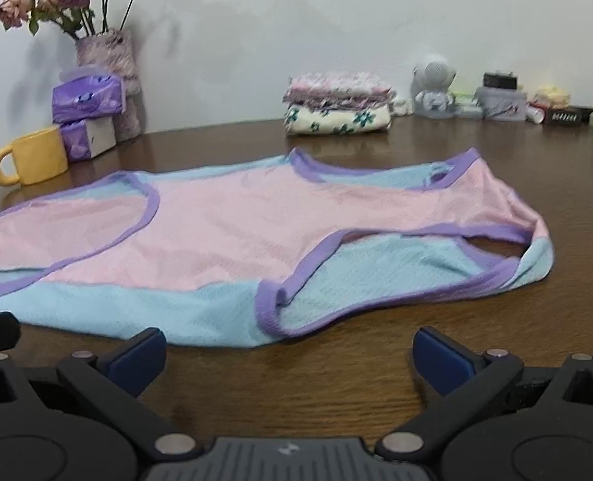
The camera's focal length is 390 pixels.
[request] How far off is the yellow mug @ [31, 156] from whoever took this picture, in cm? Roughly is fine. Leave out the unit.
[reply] 51
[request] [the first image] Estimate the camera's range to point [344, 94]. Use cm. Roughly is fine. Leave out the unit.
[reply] 57
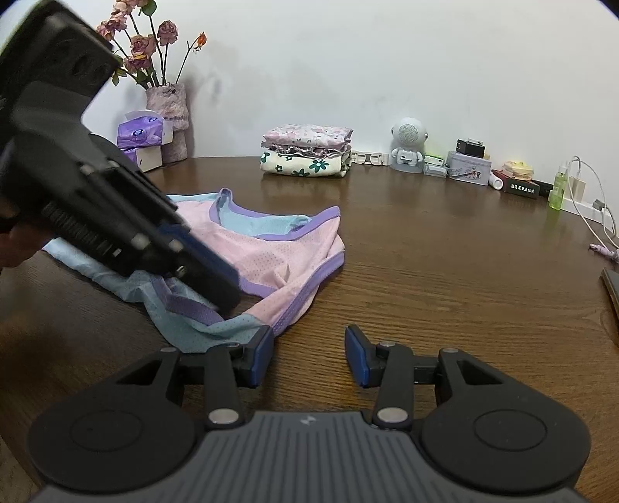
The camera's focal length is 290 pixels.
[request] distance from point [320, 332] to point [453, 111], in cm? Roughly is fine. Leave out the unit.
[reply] 69
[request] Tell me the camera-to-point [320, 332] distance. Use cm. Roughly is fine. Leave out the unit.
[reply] 18
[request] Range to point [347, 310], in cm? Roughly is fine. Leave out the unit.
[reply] 21
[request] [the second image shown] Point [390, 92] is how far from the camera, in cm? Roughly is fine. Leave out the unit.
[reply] 62
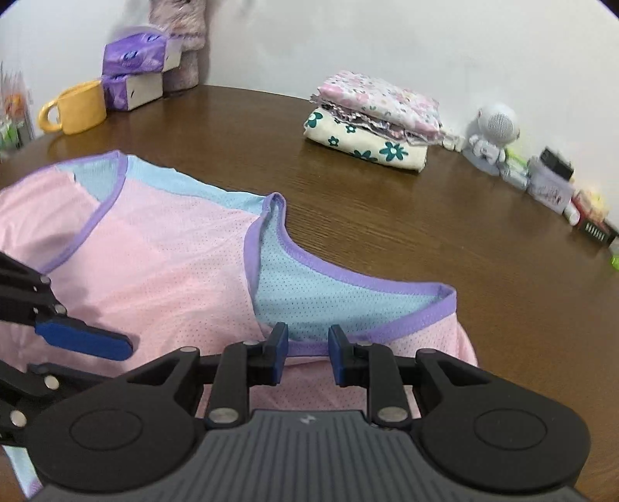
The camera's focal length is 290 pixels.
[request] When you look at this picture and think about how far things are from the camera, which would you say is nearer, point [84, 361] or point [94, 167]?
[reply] point [84, 361]
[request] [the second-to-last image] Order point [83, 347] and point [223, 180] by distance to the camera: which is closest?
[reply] point [83, 347]
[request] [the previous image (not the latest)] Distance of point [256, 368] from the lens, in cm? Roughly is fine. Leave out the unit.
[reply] 10
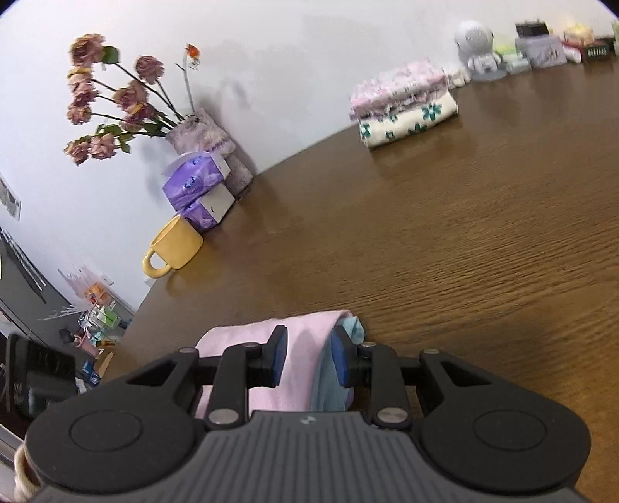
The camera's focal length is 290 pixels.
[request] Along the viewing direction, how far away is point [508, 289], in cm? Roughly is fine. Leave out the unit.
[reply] 16
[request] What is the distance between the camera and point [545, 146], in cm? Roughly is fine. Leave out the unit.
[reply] 21
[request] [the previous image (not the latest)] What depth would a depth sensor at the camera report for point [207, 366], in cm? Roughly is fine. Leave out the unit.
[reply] 8
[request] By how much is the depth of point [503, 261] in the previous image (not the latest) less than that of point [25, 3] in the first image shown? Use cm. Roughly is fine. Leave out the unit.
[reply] 23
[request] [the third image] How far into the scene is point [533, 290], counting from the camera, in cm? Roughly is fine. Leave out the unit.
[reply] 24
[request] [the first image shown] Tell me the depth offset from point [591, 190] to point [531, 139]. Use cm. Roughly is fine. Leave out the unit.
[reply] 21
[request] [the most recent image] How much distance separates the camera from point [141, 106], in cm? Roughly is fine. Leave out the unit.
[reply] 48
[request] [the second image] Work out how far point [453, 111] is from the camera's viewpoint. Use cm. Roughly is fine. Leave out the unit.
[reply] 59
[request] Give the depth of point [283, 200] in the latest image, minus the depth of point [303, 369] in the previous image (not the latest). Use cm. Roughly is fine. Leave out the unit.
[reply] 33
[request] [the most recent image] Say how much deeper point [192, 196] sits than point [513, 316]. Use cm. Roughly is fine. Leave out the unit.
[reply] 43
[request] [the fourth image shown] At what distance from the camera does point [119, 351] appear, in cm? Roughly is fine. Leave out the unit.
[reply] 47
